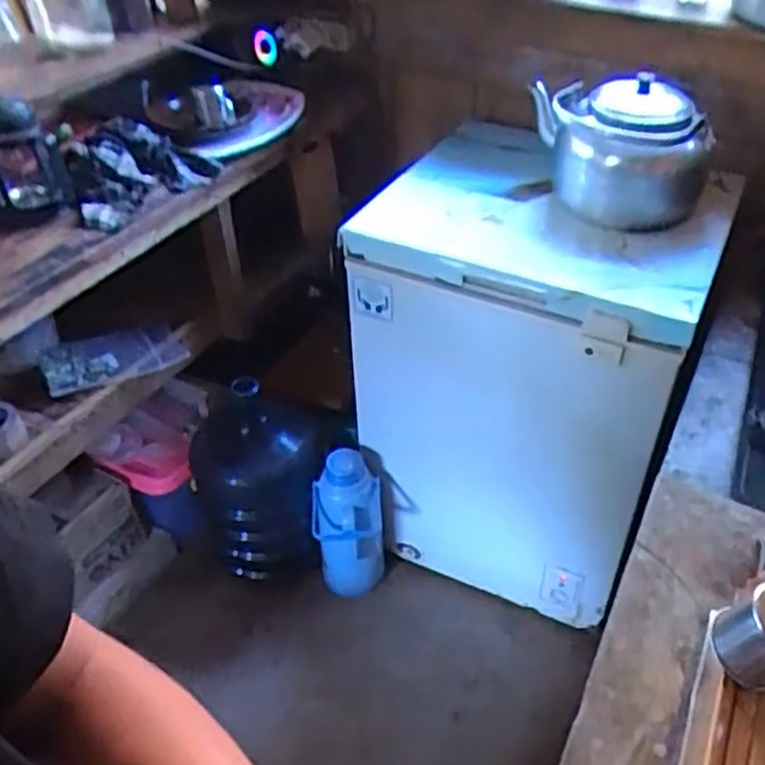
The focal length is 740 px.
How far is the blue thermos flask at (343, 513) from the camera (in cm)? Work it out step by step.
Edge pixels: (344, 447), (349, 597)
Real size ≈ 32.0 cm
Size in the image = √((349 - 344)² + (597 - 447)²) = 150 px
Distance from the camera = focal length × real size / size in the image = 740 × 32.0 / 150 = 157.9 cm
